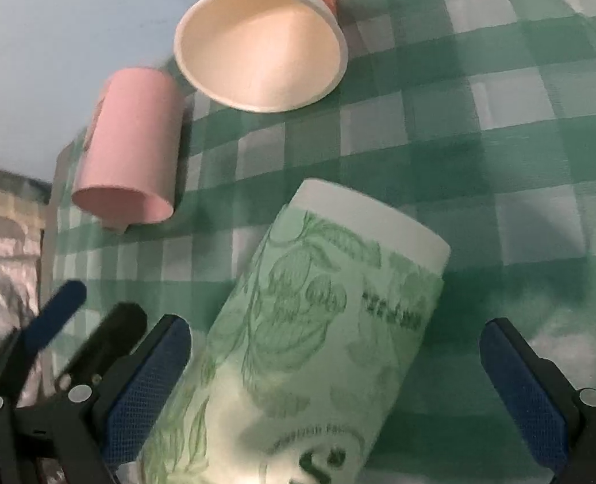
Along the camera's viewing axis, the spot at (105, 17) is 231 mm out.
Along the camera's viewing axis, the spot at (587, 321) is 98 mm out.
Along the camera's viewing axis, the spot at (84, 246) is 320 mm out.
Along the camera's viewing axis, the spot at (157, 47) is 281 mm out.
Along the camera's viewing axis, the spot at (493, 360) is 91 mm out.
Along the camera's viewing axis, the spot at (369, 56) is 171 mm out.
